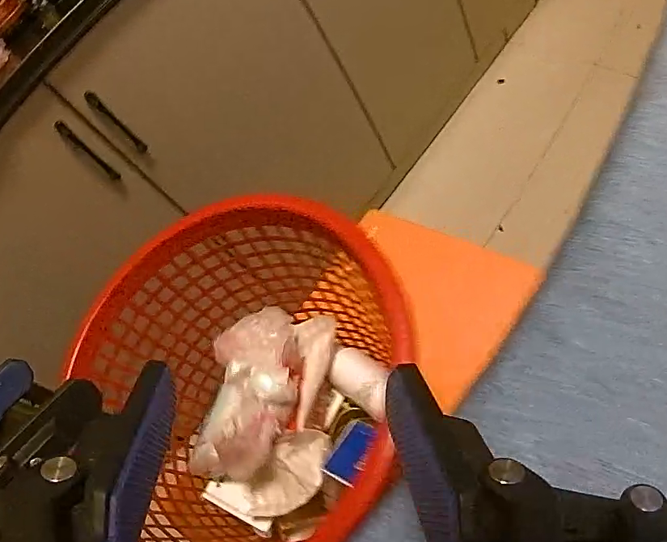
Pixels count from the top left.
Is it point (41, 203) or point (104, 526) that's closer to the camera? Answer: Point (104, 526)
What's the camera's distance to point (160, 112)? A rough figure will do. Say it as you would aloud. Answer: Sixty-five centimetres
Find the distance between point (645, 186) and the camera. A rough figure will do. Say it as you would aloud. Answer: Eighteen centimetres
